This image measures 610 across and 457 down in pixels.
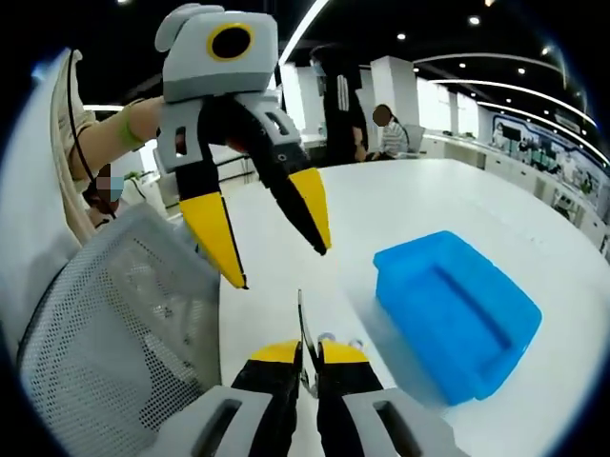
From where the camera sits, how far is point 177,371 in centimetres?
13.8

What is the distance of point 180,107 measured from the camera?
84 millimetres

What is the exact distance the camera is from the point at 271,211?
438 mm

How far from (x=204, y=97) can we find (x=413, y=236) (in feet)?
1.077

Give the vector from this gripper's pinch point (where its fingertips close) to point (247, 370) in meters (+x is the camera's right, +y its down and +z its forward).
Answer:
(-0.028, -0.011, -0.058)

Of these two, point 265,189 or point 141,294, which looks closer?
point 141,294

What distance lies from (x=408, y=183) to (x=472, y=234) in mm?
290

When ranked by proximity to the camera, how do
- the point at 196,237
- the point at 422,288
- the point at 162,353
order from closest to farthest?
1. the point at 196,237
2. the point at 162,353
3. the point at 422,288

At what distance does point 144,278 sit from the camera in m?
0.165

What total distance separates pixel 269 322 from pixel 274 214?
26.9 cm

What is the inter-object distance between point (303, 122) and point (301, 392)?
15.243ft

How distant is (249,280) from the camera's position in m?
0.260

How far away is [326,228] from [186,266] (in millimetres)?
213

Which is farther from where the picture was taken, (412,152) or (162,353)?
(412,152)

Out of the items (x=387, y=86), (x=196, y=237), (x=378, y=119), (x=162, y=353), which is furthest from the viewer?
(x=387, y=86)

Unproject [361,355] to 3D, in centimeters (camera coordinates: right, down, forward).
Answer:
(2.6, 5.4, 8.4)

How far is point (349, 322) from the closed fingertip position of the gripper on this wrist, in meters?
0.077

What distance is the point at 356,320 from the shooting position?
0.190m

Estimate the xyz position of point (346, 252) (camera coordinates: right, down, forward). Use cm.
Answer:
(5.6, 1.2, 28.7)

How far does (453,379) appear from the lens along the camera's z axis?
0.094m

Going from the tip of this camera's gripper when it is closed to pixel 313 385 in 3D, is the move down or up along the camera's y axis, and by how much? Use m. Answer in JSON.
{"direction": "down", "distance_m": 0.055}

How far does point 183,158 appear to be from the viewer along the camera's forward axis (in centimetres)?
8.4

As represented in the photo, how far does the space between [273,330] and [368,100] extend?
5060mm

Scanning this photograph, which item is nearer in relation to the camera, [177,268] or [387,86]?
[177,268]

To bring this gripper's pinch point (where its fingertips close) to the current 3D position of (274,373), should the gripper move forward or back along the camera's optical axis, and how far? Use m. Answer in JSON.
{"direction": "back", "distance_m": 0.059}

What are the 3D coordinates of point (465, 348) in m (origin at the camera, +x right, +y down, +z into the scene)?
(0.152, 0.101, 0.129)

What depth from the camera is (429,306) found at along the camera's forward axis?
18.4cm
